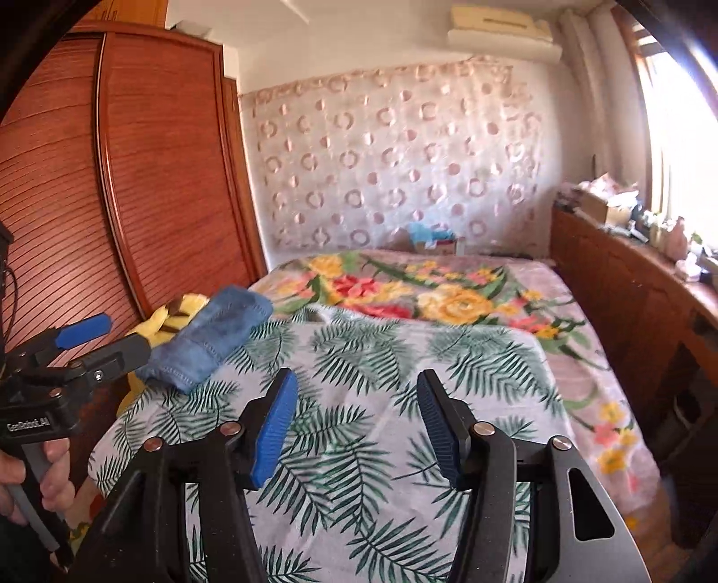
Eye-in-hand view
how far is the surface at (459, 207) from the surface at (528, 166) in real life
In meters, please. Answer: 0.51 m
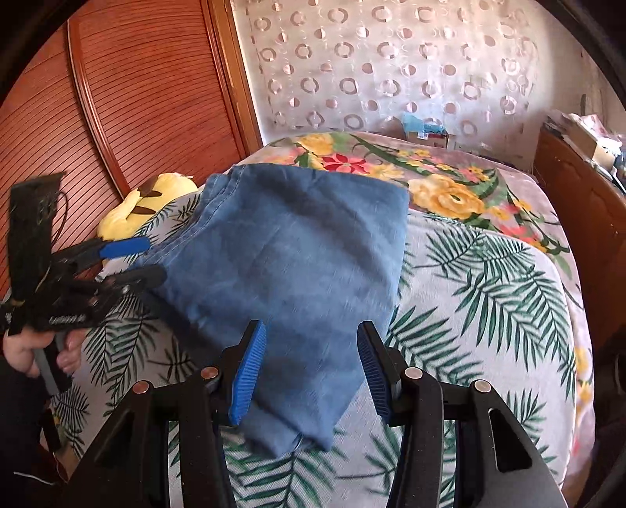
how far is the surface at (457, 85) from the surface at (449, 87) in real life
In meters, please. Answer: 0.07 m
